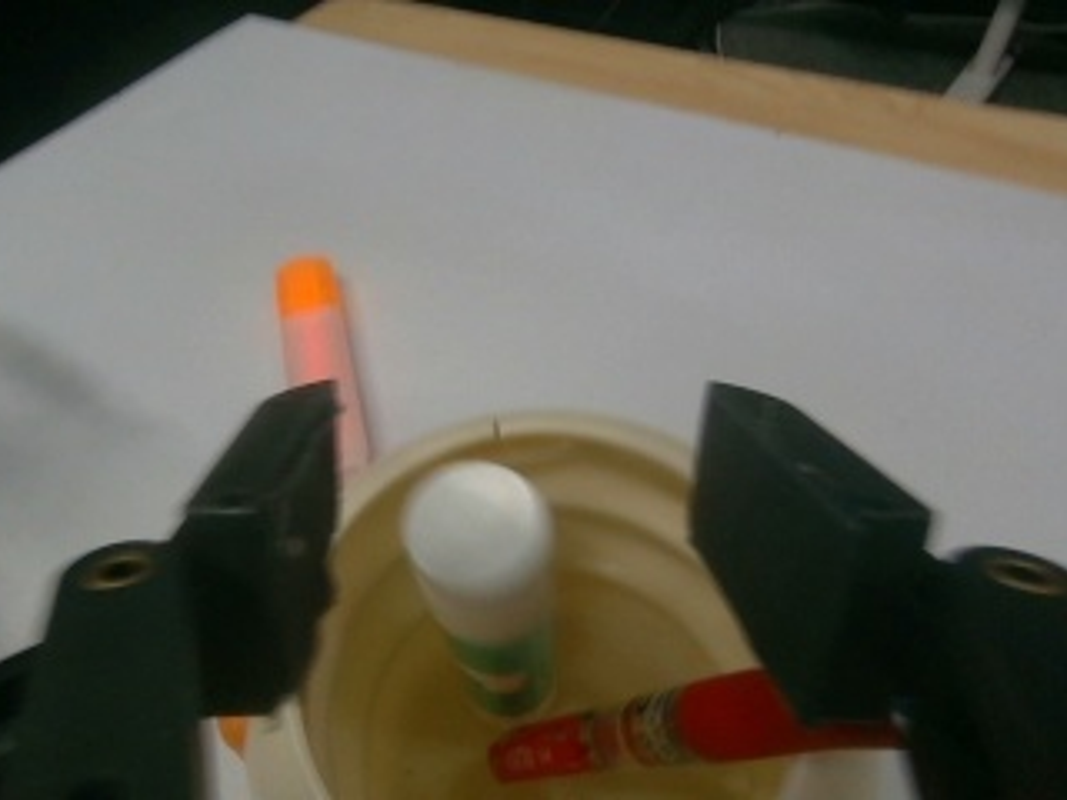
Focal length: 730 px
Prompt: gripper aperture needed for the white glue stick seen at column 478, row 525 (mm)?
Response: 23 millimetres or so.

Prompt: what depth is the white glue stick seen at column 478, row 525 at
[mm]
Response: Estimated at 126 millimetres.

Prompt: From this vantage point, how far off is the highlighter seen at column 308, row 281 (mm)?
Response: The camera is 307 millimetres from the highlighter seen at column 308, row 281.

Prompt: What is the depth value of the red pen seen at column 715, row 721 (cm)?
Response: Close to 10.1 centimetres.

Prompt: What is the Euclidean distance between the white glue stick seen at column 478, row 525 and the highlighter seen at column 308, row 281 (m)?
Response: 0.204 metres

